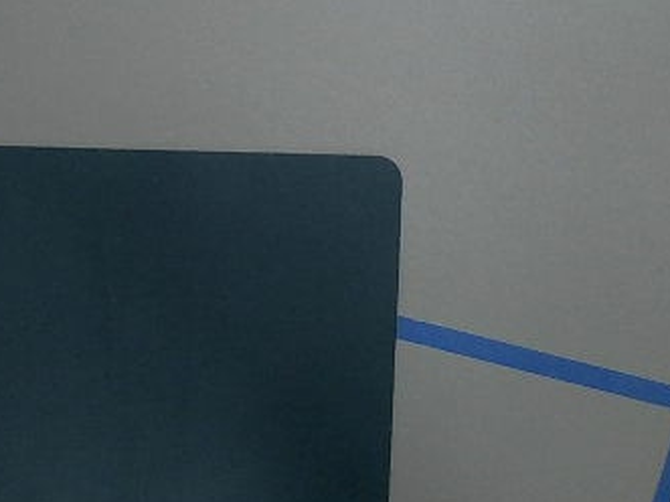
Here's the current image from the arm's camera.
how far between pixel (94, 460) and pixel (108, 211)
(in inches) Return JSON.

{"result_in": 4.3}

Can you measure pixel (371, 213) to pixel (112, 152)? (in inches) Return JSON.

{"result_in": 4.4}

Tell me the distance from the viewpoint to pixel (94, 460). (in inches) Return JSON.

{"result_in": 15.8}

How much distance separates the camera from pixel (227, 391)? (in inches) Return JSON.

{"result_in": 15.9}

